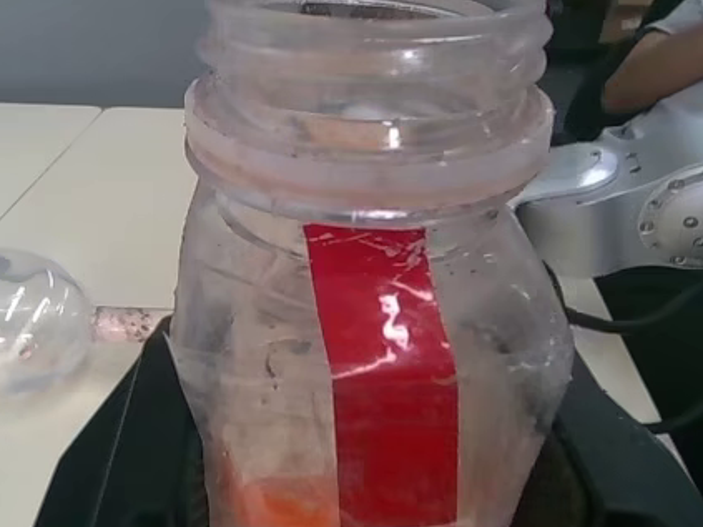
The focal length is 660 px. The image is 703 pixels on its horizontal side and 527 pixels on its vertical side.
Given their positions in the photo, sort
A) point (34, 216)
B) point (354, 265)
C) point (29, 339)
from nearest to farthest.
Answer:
point (354, 265) → point (29, 339) → point (34, 216)

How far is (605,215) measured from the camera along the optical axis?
28.1 cm

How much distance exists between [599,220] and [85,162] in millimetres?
384

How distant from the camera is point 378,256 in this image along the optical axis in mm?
63

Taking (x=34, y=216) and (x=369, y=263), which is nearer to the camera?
(x=369, y=263)

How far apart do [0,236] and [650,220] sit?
1.199ft

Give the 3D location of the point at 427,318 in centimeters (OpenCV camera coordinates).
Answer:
(0.7, 0.5, 6.2)

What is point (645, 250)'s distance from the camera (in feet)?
0.940

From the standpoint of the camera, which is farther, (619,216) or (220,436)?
(619,216)

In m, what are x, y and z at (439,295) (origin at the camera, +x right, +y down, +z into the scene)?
(0.008, 0.003, 0.063)

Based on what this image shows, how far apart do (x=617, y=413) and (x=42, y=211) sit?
433 mm

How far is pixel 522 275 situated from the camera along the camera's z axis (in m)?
0.069

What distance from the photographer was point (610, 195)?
279 mm

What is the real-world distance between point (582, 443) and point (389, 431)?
0.019m

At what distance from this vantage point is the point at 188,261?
7.0cm

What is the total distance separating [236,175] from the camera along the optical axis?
6.2 cm

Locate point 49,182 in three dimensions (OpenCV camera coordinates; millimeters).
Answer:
(-225, -61, 467)

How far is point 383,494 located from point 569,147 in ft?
0.882

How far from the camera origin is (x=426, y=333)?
0.061m

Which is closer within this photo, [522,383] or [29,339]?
[522,383]

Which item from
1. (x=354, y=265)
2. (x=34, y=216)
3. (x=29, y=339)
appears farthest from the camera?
(x=34, y=216)

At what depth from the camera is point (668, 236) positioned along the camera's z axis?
0.281 m
